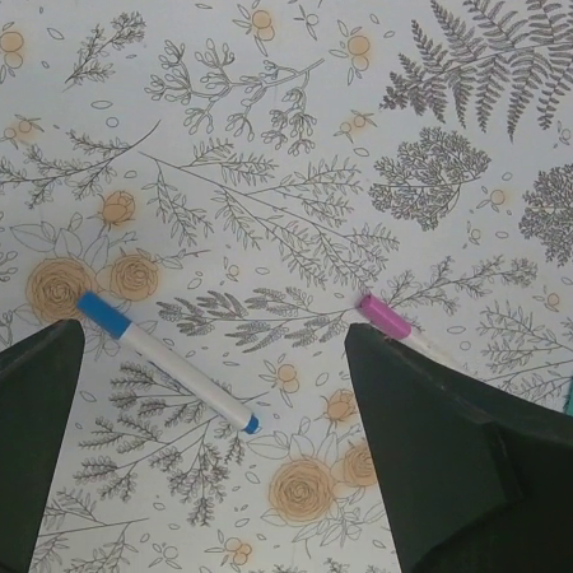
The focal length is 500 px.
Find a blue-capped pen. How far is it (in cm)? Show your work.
Pixel: (93, 306)
Opposite edges: (80, 298), (258, 428)
Span in pixels = sqrt((258 - 80)**2 + (428 - 298)**2) = 220 px
Physical span ~ 12.3 cm
Depth = focal length * physical span / span in pixels = 500 * 12.3 / 220 = 28.0 cm
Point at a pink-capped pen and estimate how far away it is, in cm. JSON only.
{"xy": [385, 318], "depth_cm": 28.4}
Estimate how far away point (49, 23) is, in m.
0.272
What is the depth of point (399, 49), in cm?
28.7
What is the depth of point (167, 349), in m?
0.280
